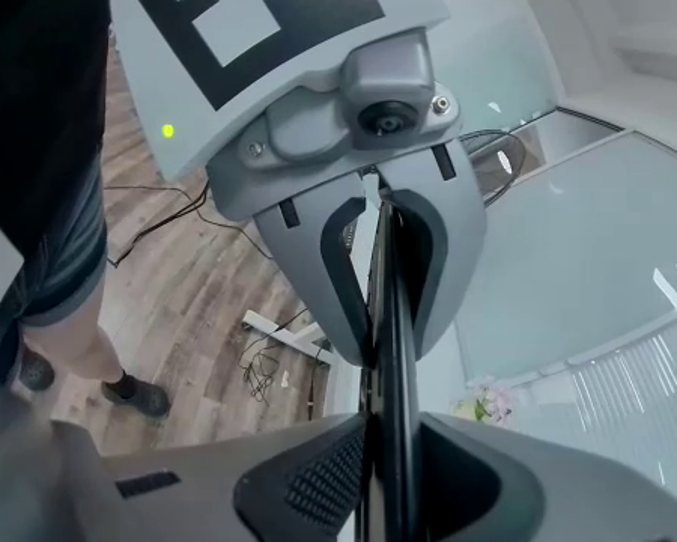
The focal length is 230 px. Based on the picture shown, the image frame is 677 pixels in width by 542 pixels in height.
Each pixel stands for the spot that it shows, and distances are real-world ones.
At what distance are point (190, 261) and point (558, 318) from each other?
4.974 feet

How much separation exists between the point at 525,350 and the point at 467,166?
2.699 ft

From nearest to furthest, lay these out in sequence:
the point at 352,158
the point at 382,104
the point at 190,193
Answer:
the point at 382,104
the point at 352,158
the point at 190,193

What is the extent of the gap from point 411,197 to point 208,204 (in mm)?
1359

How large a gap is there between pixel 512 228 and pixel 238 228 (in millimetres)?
1437

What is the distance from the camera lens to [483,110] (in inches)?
57.33

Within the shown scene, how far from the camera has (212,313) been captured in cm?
95.5

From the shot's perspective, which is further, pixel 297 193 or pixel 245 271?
pixel 245 271

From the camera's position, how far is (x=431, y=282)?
0.361 feet

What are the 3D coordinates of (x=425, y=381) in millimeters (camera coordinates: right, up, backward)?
(207, -273, -486)

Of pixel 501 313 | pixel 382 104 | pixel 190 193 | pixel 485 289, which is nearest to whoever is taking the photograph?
pixel 382 104

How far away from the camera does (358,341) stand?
0.12 m

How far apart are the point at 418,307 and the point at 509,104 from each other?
229.5cm

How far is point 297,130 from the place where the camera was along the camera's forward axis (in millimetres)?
98

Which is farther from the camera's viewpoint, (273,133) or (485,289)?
(485,289)

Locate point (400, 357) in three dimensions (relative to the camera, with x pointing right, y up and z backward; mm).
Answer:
(24, -34, -82)

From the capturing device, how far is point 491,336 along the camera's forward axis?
2.347ft

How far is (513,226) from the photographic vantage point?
0.90 metres

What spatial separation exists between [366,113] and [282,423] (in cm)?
111.1

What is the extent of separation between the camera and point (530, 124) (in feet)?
4.48

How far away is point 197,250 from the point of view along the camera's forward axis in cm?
104.3

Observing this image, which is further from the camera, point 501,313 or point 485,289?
point 485,289

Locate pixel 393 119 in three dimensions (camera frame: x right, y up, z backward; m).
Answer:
(0.021, 0.066, -0.088)
